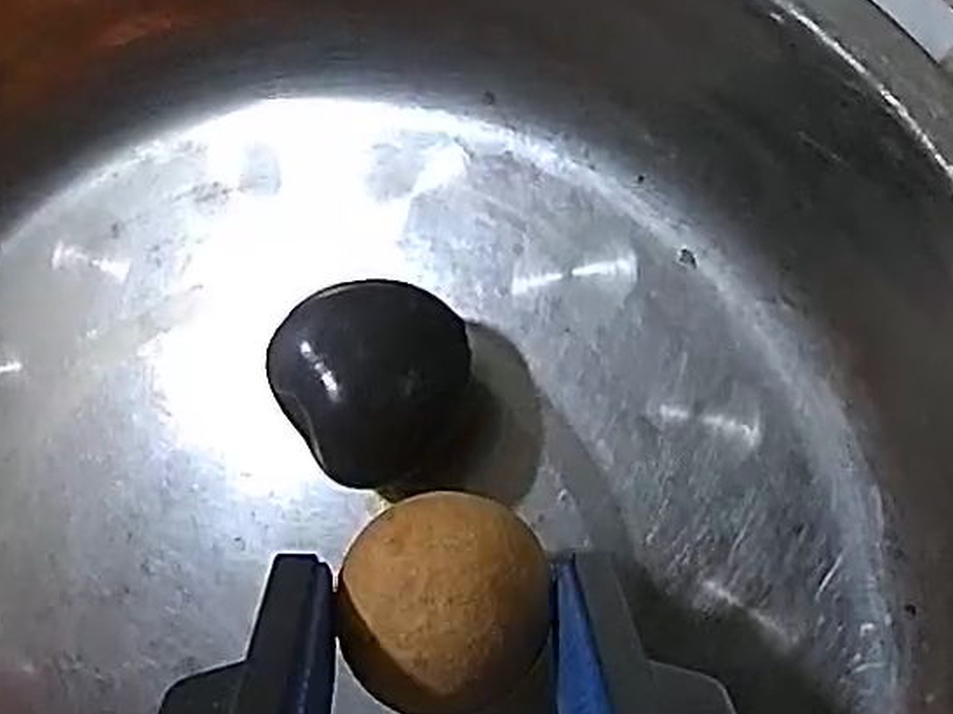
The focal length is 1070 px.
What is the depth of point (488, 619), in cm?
11.2
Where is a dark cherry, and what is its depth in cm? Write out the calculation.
Position in the image: (371, 361)
Edge pixels: (332, 286), (424, 470)
Size in the image = √((424 − 332)² + (470 − 286)²) = 206 px
Actual size ≈ 2.7 cm
Distance = focal length × actual size / size in the image = 1070 × 2.7 / 206 = 14.0 cm
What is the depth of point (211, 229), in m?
0.168
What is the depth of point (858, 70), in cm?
11.2
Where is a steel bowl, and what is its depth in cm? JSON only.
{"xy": [788, 345], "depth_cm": 13.7}
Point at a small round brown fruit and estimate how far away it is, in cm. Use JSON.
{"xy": [439, 580], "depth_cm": 11.2}
